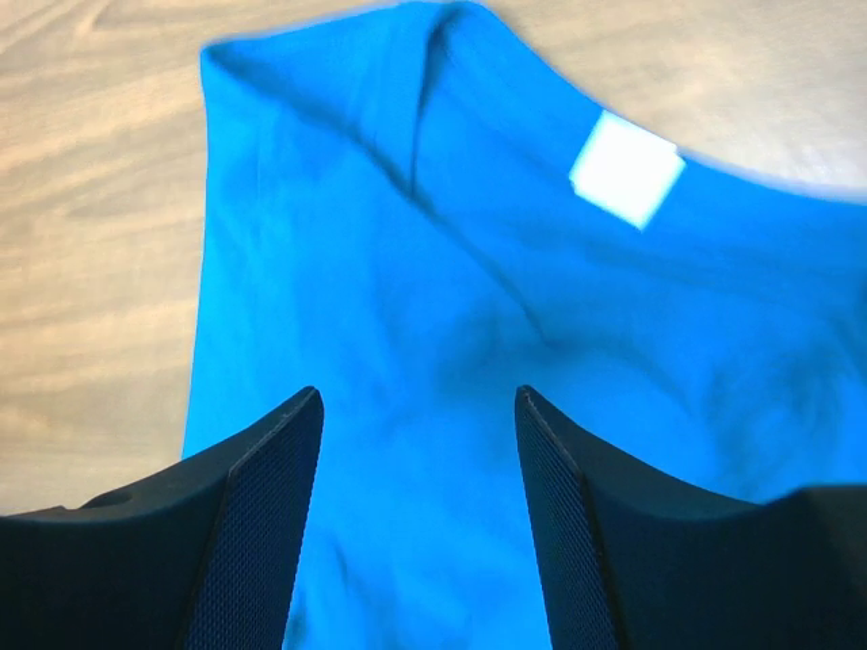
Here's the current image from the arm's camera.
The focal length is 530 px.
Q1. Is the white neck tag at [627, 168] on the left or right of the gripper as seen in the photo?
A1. right

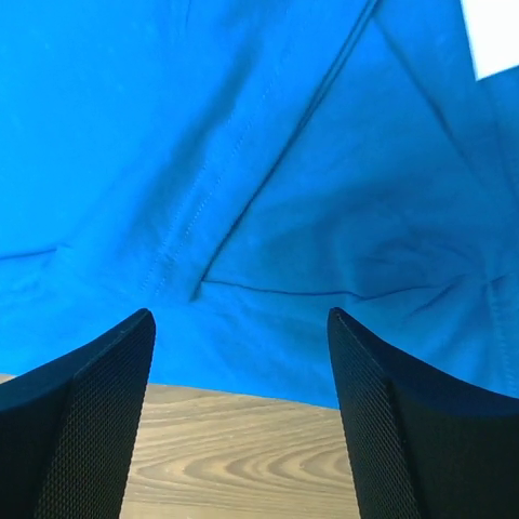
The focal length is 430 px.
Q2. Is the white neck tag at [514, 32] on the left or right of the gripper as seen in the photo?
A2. right

